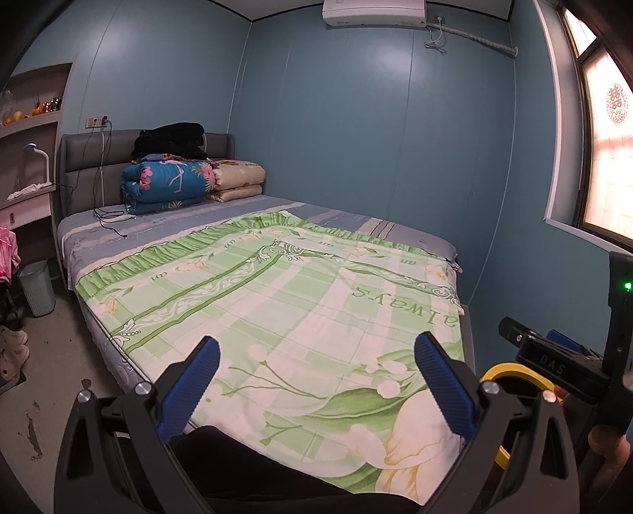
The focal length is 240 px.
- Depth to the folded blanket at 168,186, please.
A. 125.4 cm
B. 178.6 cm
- A.
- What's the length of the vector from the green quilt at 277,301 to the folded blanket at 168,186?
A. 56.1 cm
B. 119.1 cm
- B.
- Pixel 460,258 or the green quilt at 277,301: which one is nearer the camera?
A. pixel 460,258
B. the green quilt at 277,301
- B.
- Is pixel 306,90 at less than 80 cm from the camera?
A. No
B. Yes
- A.
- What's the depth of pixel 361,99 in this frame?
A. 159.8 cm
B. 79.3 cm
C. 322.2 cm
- A.
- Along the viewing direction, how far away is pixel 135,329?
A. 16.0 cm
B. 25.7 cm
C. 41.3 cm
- C.
